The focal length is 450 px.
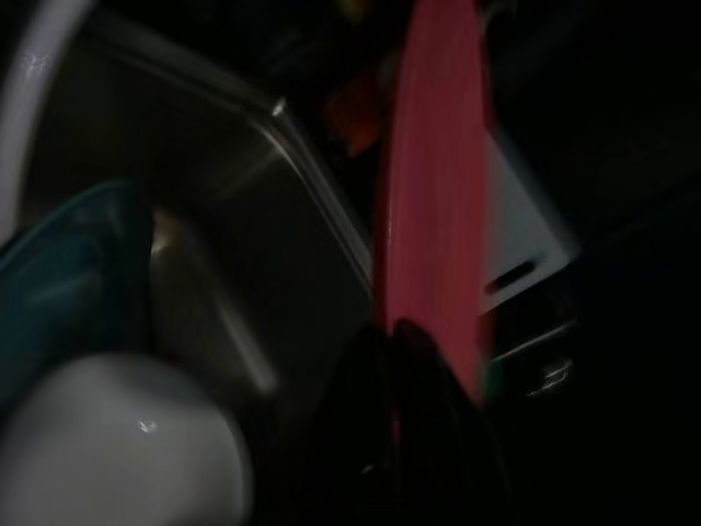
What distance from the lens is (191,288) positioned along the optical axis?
53.4 centimetres

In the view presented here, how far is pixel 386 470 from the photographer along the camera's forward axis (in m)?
0.07

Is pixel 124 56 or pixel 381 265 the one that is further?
pixel 124 56

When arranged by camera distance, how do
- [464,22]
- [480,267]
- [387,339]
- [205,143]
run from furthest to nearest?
[205,143] > [480,267] > [464,22] > [387,339]

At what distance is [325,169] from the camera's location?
0.53 metres

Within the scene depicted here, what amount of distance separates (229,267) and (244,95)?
212 mm

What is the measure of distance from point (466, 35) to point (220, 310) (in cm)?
45.1

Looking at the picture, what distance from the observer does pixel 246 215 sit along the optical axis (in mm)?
548

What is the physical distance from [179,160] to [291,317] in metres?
0.22

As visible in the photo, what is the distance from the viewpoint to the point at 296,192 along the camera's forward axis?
533 mm

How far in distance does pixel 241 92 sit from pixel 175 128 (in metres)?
0.07

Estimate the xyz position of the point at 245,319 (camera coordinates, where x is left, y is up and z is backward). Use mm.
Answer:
(136, -73, -560)

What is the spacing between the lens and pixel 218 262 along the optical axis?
1.829ft

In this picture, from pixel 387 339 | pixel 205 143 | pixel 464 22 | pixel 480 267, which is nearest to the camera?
pixel 387 339

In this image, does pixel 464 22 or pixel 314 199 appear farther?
pixel 314 199

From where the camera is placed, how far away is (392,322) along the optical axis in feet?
0.32

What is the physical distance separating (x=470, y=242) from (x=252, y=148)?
35.2cm

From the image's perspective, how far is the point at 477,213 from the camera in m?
0.24

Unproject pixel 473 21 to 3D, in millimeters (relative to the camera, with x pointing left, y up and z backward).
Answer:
(-50, 101, -187)

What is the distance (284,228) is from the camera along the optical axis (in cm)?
54.4

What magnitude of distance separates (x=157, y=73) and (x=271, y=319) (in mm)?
306

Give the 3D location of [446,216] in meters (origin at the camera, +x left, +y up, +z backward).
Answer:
(-0.040, 0.019, -0.193)

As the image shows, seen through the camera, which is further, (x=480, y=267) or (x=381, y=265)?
(x=480, y=267)
